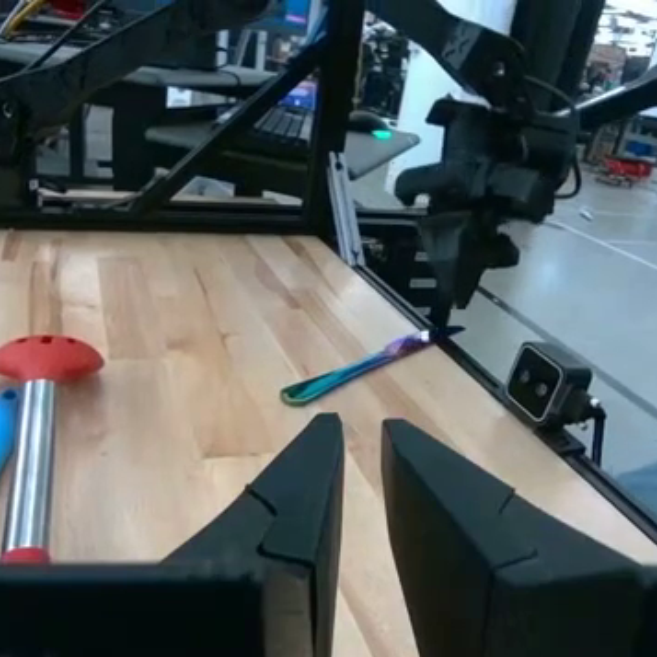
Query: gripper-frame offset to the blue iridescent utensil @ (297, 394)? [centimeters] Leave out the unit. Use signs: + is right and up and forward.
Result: -1.9, -12.3, 27.9
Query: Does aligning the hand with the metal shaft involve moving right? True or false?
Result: false
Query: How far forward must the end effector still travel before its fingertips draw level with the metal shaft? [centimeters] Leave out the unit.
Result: 12.5
